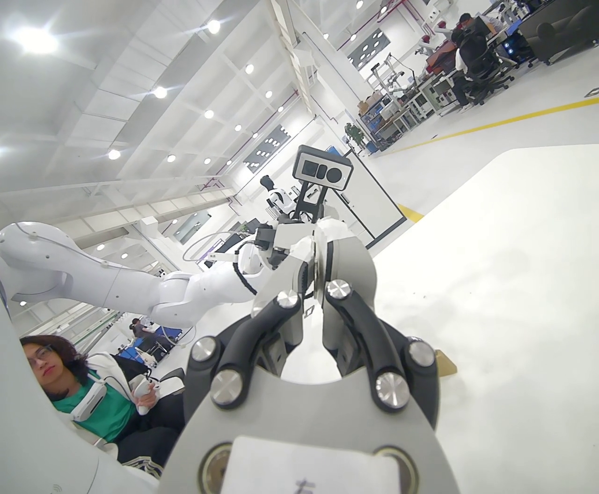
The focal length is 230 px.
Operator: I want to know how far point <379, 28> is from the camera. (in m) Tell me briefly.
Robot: Looking through the camera, point <379, 28> is about 5.498 m away.
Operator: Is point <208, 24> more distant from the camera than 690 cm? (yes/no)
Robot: no
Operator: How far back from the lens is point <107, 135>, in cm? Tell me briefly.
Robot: The depth of point <107, 135> is 325.4 cm.
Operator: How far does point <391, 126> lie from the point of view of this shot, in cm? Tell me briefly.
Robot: Seen from the camera, point <391, 126> lies at a depth of 566.3 cm.
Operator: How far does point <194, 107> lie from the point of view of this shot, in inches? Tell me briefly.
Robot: The estimated depth of point <194, 107> from the camera is 164.1 in.
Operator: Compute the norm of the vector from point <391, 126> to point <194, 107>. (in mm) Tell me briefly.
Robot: The estimated distance from point <194, 107> to point <391, 126> is 4638 mm.
